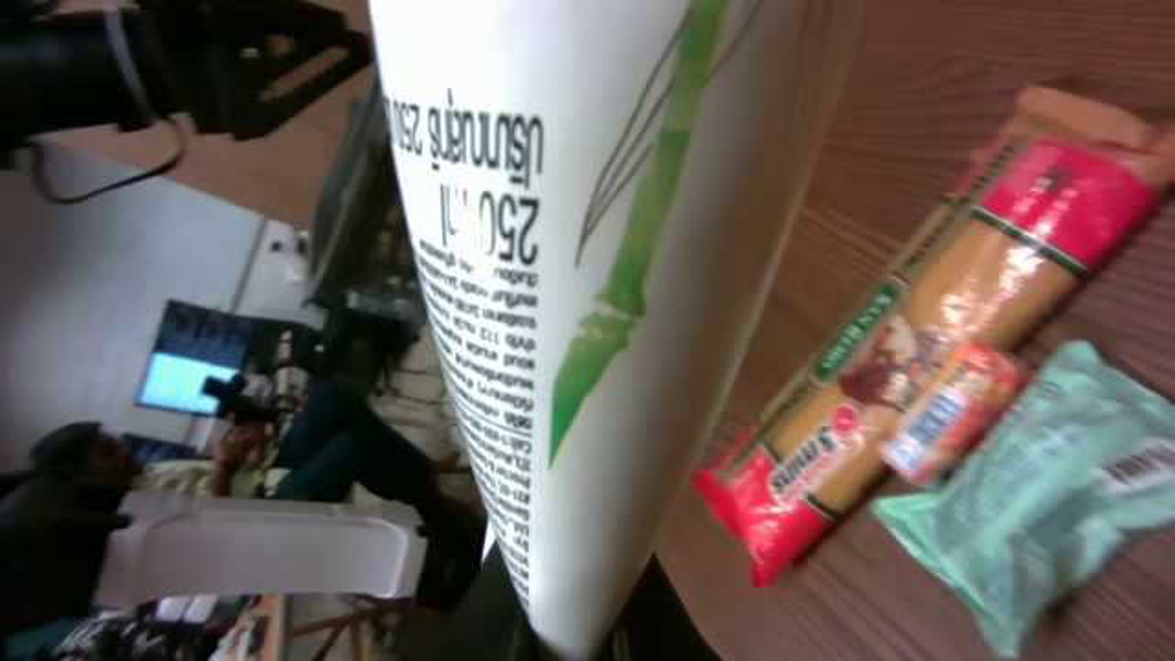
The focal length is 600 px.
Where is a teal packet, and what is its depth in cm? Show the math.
Location: (1062, 485)
Edge pixels: (944, 580), (1159, 395)
Apparent size = √((1159 - 944)² + (580 - 395)²) = 284 px
Physical size ≈ 12.1 cm
Distance from the camera = focal length · physical size / apparent size = 600 · 12.1 / 284 = 25.6 cm
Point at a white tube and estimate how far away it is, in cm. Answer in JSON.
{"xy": [610, 120], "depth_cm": 5.4}
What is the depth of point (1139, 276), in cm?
28.1
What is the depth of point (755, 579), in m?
0.374
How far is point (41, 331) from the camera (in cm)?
264.2
